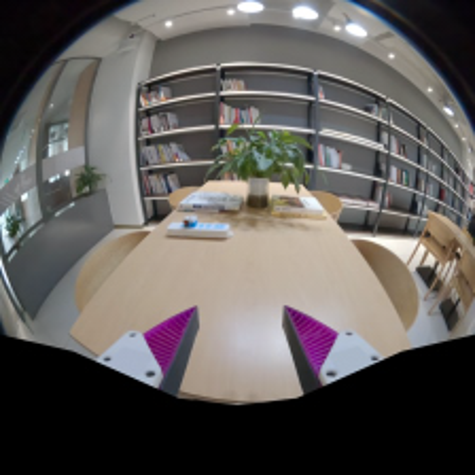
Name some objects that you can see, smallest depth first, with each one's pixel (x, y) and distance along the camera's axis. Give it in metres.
1. wooden chair: [107, 259], 0.530 m
2. stacked book: [280, 204], 0.711 m
3. stacked book: [200, 200], 0.781 m
4. wooden chair: [333, 206], 1.024 m
5. wooden chair: [177, 198], 1.109 m
6. stacked book: [227, 83], 1.585 m
7. stacked book: [162, 94], 1.617 m
8. stacked book: [247, 115], 1.758 m
9. stacked book: [168, 121], 1.816 m
10. stacked book: [329, 157], 1.875 m
11. stacked book: [346, 200], 1.953 m
12. stacked book: [166, 153], 2.021 m
13. stacked book: [155, 185], 2.257 m

